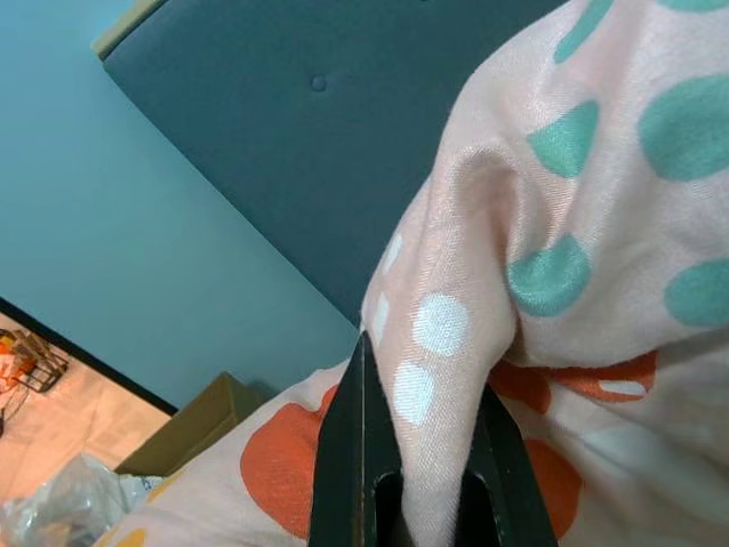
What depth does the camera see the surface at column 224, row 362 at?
96.0 cm.
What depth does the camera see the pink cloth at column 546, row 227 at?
7.1 cm.
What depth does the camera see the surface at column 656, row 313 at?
6.8 cm.
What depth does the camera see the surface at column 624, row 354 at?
7.7 cm.
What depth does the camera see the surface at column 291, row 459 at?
10.7 cm.
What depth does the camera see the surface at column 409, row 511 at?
6.5 cm.
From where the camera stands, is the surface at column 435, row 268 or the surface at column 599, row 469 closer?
The surface at column 435, row 268.
